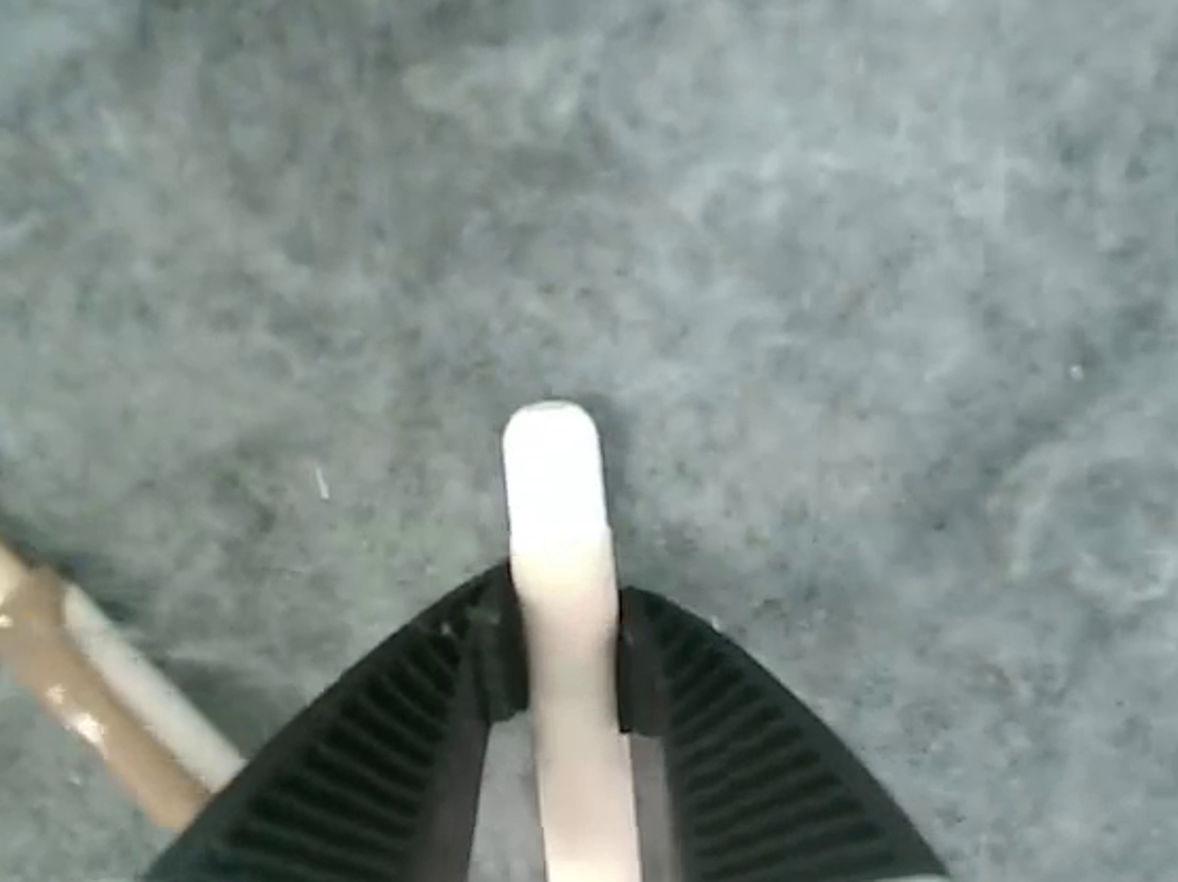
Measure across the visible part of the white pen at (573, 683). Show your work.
Actual size ≈ 1.0 cm
Edge pixels: (531, 688), (613, 679)
Size in the image = √((613 − 531)² + (688 − 679)²) = 82 px
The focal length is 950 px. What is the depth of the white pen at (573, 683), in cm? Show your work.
Distance = focal length × actual size ÷ size in the image = 950 × 1.0 ÷ 82 = 11.6 cm
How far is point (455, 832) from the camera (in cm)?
10.0
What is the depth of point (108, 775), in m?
0.13
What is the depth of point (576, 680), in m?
0.12
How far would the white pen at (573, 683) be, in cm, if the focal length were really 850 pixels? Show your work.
Distance = focal length × actual size ÷ size in the image = 850 × 1.0 ÷ 82 = 10.4 cm
